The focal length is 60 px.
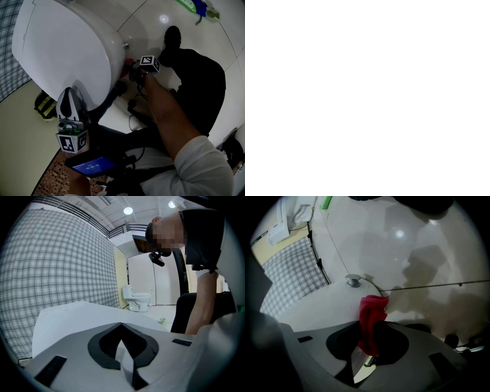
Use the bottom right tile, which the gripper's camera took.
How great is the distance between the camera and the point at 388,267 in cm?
14.6

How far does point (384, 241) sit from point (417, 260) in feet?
0.296

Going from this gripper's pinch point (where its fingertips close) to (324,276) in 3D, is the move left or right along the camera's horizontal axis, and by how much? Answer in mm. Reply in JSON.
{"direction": "left", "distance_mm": 548}

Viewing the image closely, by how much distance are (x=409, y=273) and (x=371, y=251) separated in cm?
12.2

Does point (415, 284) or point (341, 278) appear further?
point (341, 278)

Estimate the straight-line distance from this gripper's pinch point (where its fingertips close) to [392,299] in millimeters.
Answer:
133

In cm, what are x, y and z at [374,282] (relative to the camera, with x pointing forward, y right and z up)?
(20.7, 2.6, 3.6)

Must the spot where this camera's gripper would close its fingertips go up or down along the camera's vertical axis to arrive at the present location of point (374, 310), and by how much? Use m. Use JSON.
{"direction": "up", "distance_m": 0.022}

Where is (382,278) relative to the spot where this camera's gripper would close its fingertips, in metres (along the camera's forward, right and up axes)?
(0.071, 0.055, 0.097)

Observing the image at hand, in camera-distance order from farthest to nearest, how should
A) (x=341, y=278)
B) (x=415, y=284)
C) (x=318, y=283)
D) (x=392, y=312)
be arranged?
(x=318, y=283) → (x=341, y=278) → (x=392, y=312) → (x=415, y=284)

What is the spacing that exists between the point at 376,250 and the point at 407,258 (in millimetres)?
87

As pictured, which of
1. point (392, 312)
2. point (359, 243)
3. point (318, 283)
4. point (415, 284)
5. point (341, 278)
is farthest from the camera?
point (318, 283)

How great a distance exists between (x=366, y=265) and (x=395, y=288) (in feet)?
0.409

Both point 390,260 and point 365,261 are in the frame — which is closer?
point 390,260

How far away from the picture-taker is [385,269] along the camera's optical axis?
15.6 centimetres

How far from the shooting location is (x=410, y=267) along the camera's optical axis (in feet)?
0.364

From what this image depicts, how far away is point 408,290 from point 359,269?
18.8 centimetres

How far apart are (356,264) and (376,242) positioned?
0.385ft

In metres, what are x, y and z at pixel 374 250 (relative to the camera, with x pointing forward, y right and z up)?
(0.142, 0.020, 0.119)

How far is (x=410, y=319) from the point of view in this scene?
178 millimetres

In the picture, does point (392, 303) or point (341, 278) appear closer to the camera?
point (392, 303)

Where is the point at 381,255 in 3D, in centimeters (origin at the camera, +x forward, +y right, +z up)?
(14.1, 3.7, 10.0)

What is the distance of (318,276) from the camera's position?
1.867 feet

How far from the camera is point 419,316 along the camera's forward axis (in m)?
0.148

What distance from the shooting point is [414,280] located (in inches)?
4.67

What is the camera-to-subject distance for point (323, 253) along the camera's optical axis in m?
0.392

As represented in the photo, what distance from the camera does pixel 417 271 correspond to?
10.6 cm
